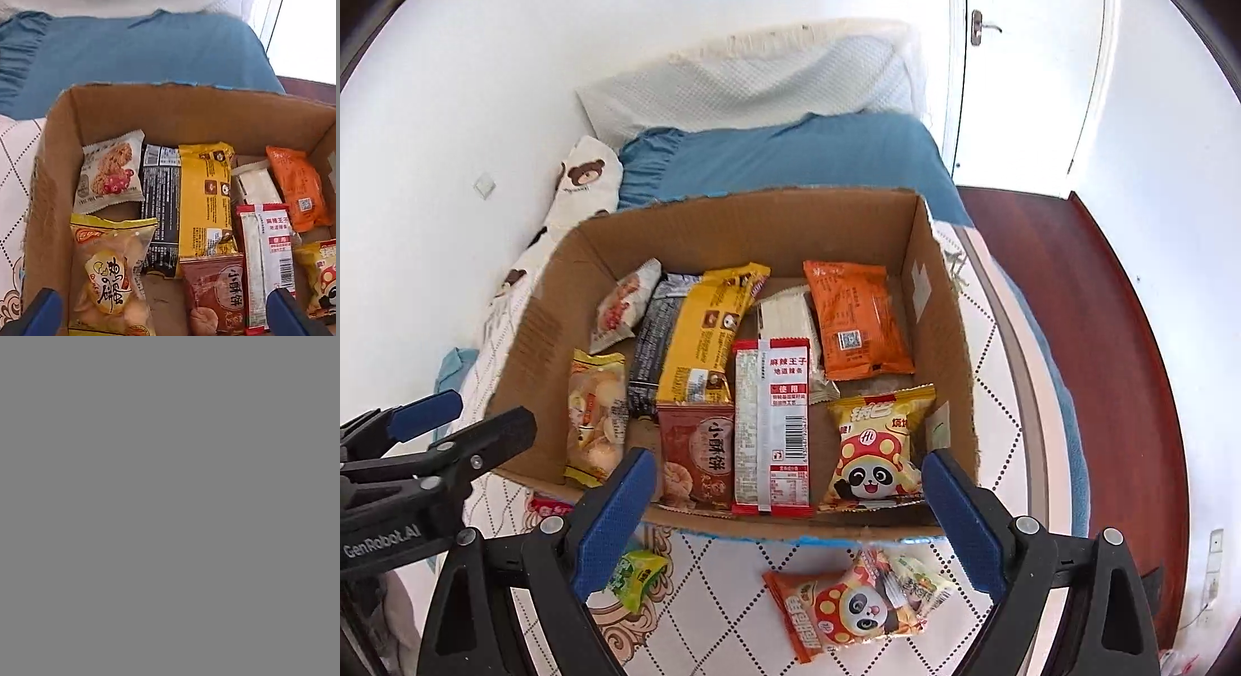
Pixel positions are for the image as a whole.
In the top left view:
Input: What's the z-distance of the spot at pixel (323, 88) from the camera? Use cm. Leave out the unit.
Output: 187.1
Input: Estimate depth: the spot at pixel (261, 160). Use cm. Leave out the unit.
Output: 36.2
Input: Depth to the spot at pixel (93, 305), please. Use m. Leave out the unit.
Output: 0.216
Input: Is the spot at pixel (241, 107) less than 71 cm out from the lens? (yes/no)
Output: yes
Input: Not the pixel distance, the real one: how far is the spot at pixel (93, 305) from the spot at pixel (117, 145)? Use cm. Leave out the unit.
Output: 16.0
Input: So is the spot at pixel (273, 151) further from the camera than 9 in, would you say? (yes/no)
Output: yes
